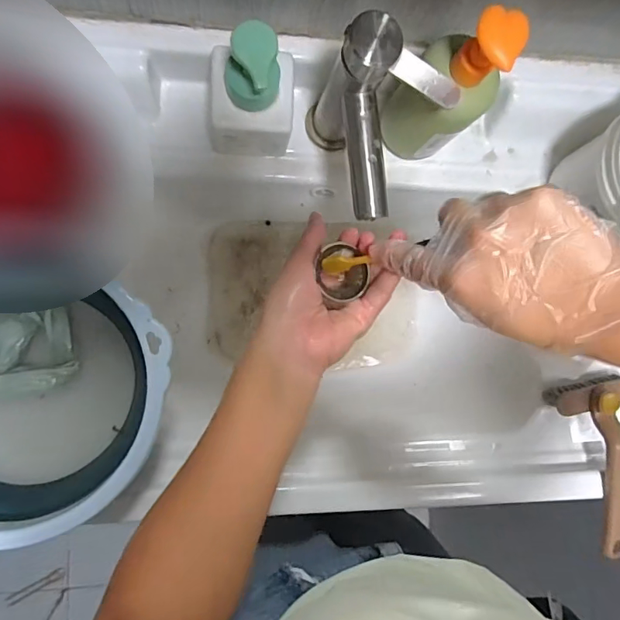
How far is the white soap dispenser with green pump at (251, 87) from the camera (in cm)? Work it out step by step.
Edges: (251, 19), (251, 155)
Real size ≈ 11.7 cm
Apparent size = 155 − 19 = 136 px
Focal length ≈ 490 px
Depth = focal length × real size / apparent size = 490 × 11.7 / 136 = 42.2 cm
